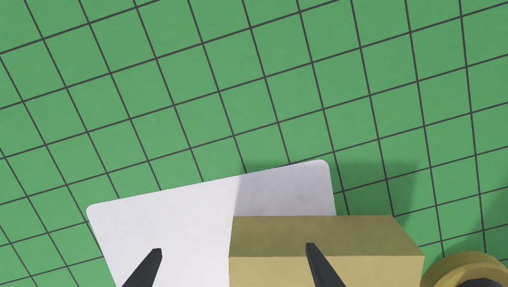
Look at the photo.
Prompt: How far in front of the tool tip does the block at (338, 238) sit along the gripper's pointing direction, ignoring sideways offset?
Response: Roughly 10.9 cm

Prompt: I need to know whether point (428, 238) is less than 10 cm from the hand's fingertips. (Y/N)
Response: N

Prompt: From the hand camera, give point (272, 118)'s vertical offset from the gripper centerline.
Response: Up by 2.4 cm

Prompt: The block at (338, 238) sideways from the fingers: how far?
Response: Right by 8.1 cm

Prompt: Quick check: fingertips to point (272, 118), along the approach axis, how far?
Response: Roughly 14.8 cm

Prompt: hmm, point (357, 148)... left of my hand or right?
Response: Right

